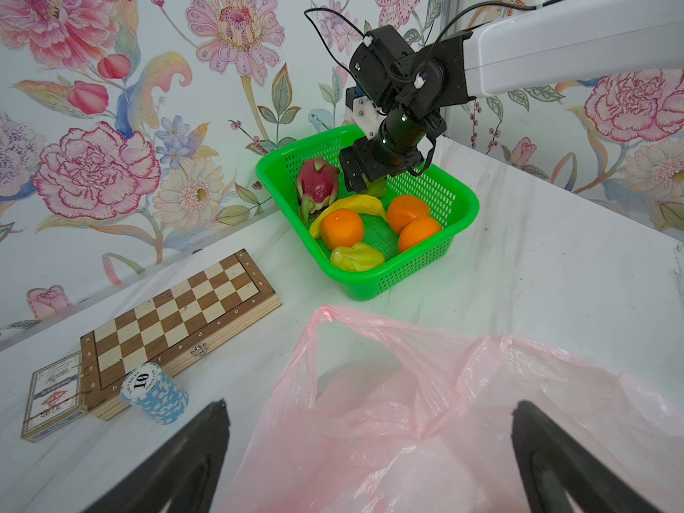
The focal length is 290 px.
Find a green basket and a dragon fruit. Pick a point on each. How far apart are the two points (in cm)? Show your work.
Green basket: pixel (451, 200), depth ≈ 48.3 cm
Dragon fruit: pixel (318, 180), depth ≈ 54.2 cm
Gap in the image plane ≈ 23.4 cm
Depth gap = 54.2 - 48.3 = 5.9 cm
Distance = sqrt(gap in the image plane^2 + depth gap^2) = sqrt(23.4^2 + 5.9^2) = 24.1 cm
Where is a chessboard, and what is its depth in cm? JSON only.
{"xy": [189, 318], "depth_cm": 41.5}
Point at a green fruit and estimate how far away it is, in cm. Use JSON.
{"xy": [355, 258], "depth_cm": 41.6}
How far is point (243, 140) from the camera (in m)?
0.56
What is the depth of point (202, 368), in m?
0.40
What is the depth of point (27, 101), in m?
0.37
